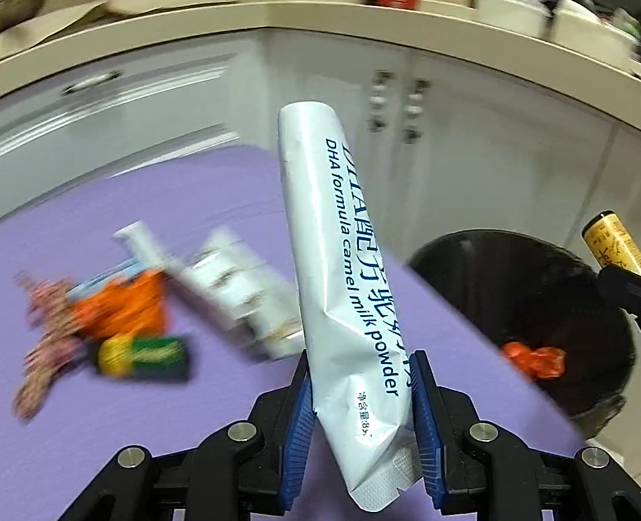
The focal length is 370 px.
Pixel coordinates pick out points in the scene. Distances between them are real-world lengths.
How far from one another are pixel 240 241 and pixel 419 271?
20.4cm

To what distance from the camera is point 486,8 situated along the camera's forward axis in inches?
25.35

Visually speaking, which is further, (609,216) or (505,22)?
(505,22)

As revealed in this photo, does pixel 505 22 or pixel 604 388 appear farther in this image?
pixel 505 22

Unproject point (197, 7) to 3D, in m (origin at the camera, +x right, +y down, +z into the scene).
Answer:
(-0.276, -0.528, 0.621)

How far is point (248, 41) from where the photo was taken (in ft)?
2.393

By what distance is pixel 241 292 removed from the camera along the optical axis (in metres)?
0.232

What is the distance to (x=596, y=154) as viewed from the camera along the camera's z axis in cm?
38.4

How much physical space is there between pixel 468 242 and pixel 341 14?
0.468m

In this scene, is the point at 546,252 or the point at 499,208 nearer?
the point at 546,252

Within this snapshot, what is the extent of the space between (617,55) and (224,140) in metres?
0.865

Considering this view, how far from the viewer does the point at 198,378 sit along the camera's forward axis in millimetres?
191

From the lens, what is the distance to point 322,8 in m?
0.584

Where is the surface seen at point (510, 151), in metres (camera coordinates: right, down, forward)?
(0.279, -0.167, 0.487)

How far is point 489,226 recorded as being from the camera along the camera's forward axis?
572mm

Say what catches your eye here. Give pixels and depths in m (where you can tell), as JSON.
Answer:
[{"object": "white milk powder sachet", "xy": [339, 267], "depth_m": 0.107}, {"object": "white blister pack", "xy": [242, 297], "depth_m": 0.229}, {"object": "cluttered counter", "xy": [424, 20], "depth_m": 0.457}, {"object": "bin", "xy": [545, 303], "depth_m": 0.431}, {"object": "purple table", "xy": [61, 454]}, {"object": "orange packet", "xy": [122, 310], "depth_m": 0.191}]

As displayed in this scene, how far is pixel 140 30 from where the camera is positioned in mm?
540

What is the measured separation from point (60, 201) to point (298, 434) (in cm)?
39.9
